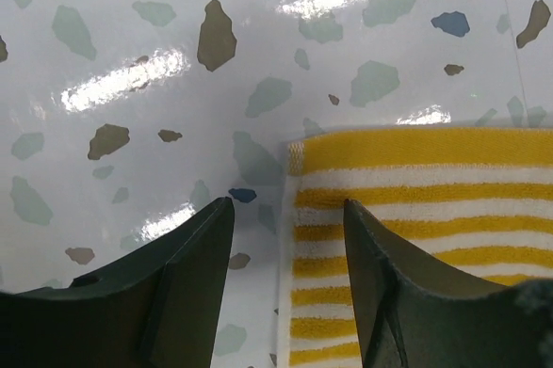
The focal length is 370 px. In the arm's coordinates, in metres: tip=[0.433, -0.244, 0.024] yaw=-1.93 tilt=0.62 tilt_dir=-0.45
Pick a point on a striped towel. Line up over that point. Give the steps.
Striped towel: pixel (503, 203)
Going straight down, the gripper lands at: (286, 198)
Error right in the picture: about 0.097 m
Error up in the picture: about -0.005 m
Picture right, in the arm's axes = (cos(yaw), sin(yaw)) = (cos(-1.93), sin(-1.93)) = (-0.352, -0.936)
Picture up, in the arm's axes = (-sin(yaw), cos(yaw)) = (0.936, -0.352)
Move = error right * picture right + error up * picture up = 0.097 * (-0.352, -0.936) + (-0.005) * (0.936, -0.352) = (-0.039, -0.089) m
Target = tip + move = (0.433, -0.244) + (-0.039, -0.089) = (0.394, -0.333) m
Length of the move = sqrt((-0.039)^2 + (-0.089)^2) = 0.097 m
Lined up to begin with (within 0.02 m)? 0.097 >= 0.02, so no
